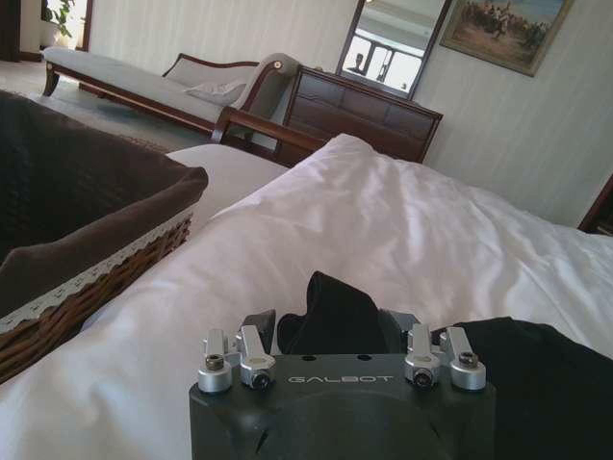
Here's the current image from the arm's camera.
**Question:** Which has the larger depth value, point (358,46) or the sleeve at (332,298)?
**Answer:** Point (358,46) lies farther out.

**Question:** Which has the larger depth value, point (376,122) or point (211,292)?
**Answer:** Point (376,122) lies farther out.

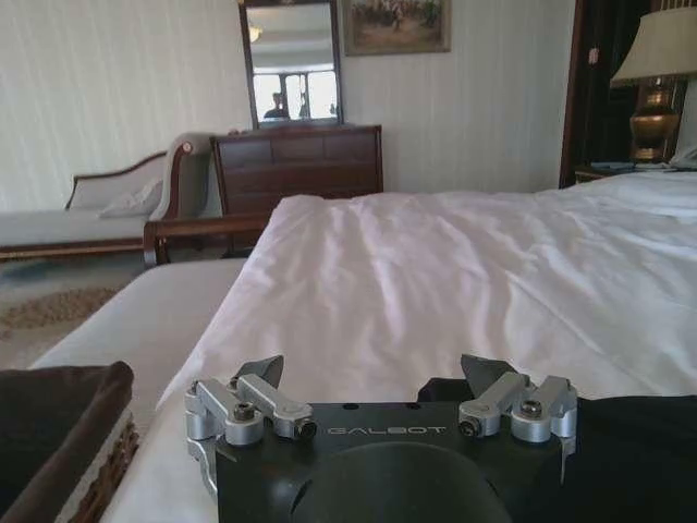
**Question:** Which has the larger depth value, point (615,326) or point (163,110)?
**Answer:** Point (163,110) lies farther out.

